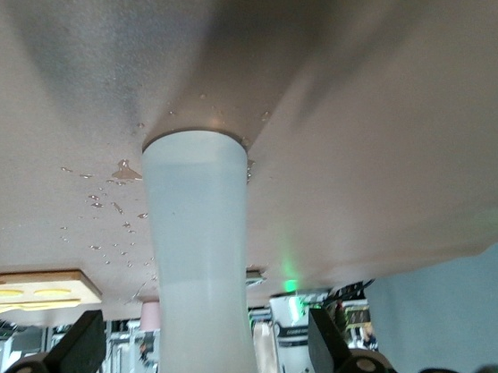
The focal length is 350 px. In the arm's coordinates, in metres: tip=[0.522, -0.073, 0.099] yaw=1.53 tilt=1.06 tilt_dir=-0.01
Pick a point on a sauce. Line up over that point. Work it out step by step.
Sauce: at (197, 239)
Where the gripper would land: (197, 124)
Offset right in the image ≈ -0.004 m
Offset up in the image ≈ -0.012 m
Image right, in the arm's axes = (cos(yaw), sin(yaw)) = (cos(1.53), sin(1.53)) = (0.041, 0.999)
Image up, in the arm's axes = (-sin(yaw), cos(yaw)) = (-0.999, 0.041)
Move = offset right × image right + offset up × image up = -0.004 × (0.041, 0.999) + (-0.012) × (-0.999, 0.041) = (0.012, -0.004) m
Target = tip + move = (0.522, -0.073) + (0.012, -0.004) = (0.534, -0.077) m
Distance to move = √(0.012² + (-0.004)²) = 0.013 m
Lined up before moving (within 0.02 m)? 0.013 < 0.02, so yes
